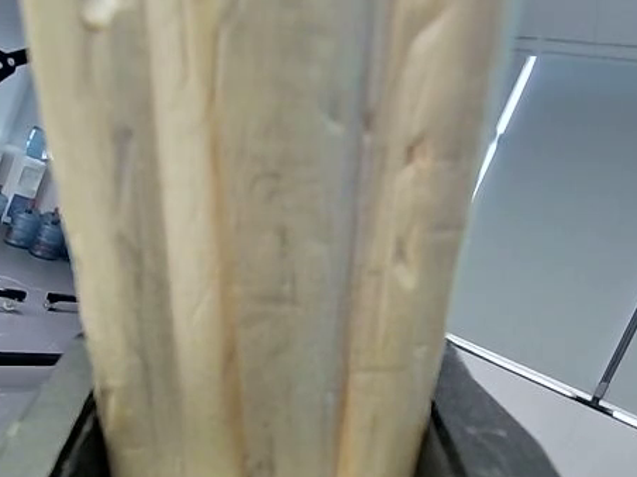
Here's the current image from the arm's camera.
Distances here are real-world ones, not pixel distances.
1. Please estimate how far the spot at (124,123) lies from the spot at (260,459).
4.9 centimetres
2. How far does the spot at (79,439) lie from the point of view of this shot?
5.2 centimetres
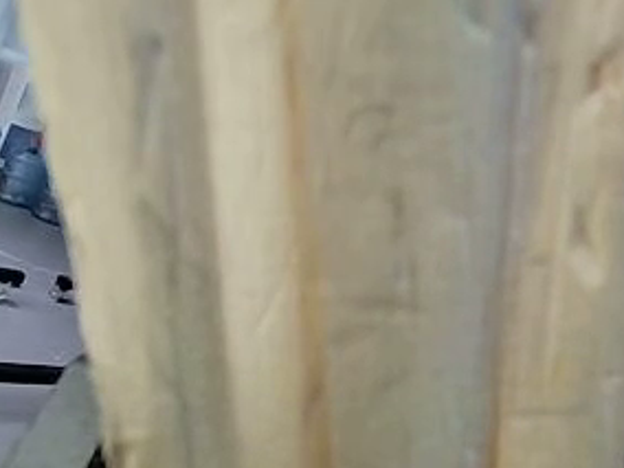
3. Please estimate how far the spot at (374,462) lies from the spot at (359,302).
1.5 centimetres
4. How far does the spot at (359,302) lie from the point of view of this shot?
5.7 centimetres
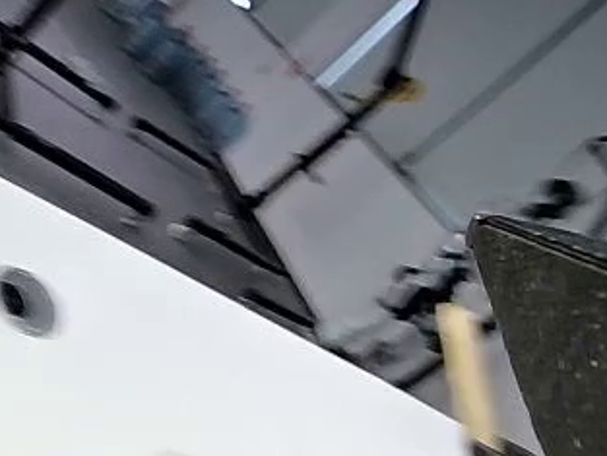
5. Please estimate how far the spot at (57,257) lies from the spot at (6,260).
5.6 centimetres
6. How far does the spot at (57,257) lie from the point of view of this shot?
44.1 centimetres
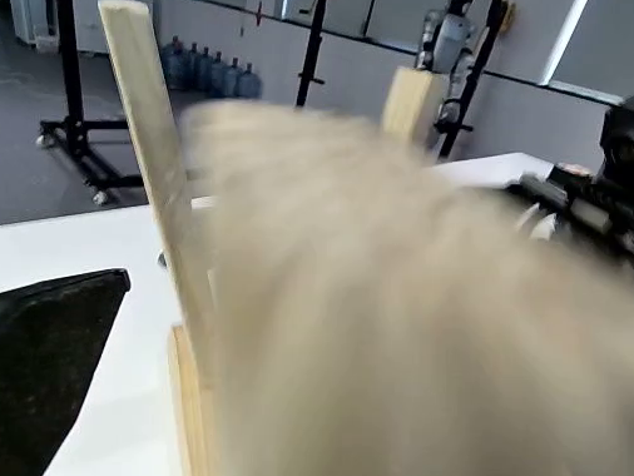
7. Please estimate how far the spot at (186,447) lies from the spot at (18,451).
20.8 centimetres
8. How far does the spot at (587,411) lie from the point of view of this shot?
7.6 centimetres
